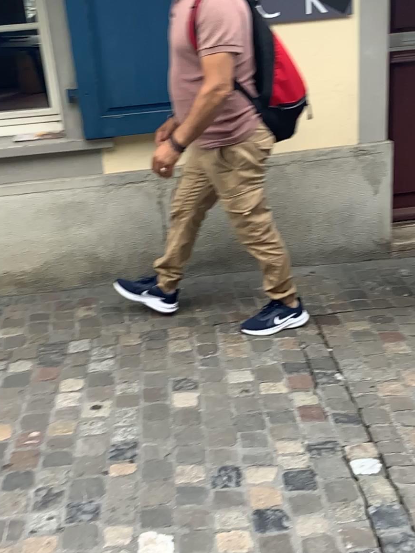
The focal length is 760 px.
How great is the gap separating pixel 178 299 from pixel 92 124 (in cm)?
83

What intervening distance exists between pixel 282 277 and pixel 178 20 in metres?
1.05

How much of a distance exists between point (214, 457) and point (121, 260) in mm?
1422

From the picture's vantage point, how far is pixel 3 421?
2.59 meters

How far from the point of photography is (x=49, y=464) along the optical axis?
7.71 ft

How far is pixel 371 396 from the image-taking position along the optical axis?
261 centimetres

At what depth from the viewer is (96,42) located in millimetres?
3135

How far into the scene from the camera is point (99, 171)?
10.9 ft

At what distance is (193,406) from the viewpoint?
2.60 meters

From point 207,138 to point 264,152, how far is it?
28 centimetres

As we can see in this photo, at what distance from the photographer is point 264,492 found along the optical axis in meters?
2.16

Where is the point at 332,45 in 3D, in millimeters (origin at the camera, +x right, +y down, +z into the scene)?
(564, -1041, 3434)

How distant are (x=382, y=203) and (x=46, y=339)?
1.77m

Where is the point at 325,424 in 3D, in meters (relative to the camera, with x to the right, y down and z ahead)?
(0.38, 0.48, 2.47)

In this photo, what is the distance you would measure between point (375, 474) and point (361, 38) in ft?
6.85

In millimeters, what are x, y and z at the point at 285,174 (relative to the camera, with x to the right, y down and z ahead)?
(365, -474, 3534)

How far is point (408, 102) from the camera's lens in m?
3.79

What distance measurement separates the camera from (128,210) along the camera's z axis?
11.3 ft
